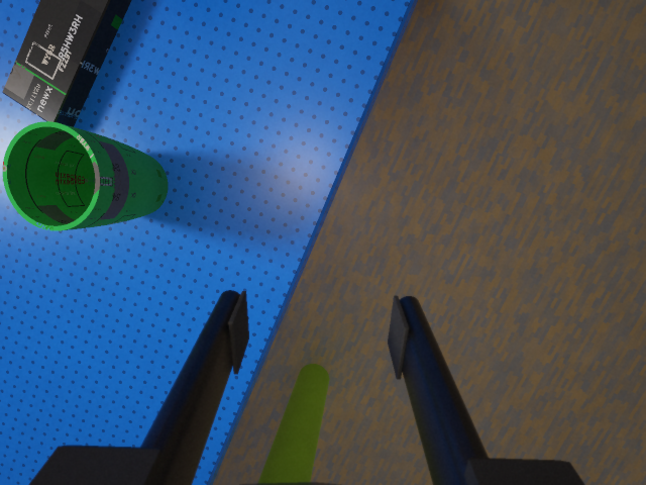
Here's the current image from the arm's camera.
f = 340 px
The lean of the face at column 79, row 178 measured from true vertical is 6°.
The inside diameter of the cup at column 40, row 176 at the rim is 5 cm.
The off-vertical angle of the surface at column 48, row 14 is 90°.
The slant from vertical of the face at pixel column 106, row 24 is 1°.
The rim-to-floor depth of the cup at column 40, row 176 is 6 cm.
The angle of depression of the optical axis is 81°.
